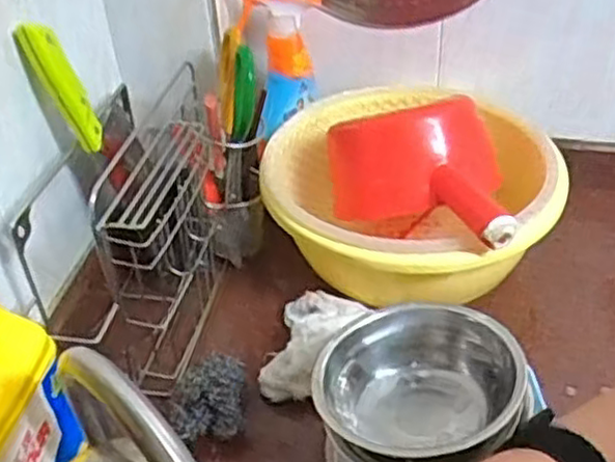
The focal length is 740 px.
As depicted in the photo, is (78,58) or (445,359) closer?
(445,359)

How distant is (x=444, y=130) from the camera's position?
75.8cm

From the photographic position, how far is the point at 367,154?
75.8cm

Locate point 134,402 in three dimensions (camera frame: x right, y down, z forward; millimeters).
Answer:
(-82, 82, 360)

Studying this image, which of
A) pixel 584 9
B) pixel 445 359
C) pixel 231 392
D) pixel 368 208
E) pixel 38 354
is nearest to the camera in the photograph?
pixel 38 354

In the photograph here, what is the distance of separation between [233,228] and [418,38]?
323 mm

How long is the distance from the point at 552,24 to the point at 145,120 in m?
0.488

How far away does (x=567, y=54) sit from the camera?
919 mm

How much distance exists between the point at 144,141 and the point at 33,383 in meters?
0.422

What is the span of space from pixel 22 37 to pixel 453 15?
48.0 cm

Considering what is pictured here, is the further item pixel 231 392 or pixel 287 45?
pixel 287 45

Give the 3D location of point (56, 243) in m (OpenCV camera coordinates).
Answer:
(-0.236, 0.013, 0.739)

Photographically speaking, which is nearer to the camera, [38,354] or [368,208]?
[38,354]

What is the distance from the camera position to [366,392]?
1.876ft

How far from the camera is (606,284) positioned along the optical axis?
809 mm

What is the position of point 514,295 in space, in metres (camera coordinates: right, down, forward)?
(0.228, 0.070, 0.786)

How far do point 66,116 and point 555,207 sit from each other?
46.6 cm

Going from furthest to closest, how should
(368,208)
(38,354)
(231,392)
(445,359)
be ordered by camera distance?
(368,208), (231,392), (445,359), (38,354)

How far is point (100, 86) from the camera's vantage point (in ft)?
2.673

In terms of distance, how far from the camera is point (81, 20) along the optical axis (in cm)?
76.5

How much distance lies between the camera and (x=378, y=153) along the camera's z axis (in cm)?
75.1

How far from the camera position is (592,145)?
91.6 centimetres

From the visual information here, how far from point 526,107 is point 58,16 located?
23.72 inches
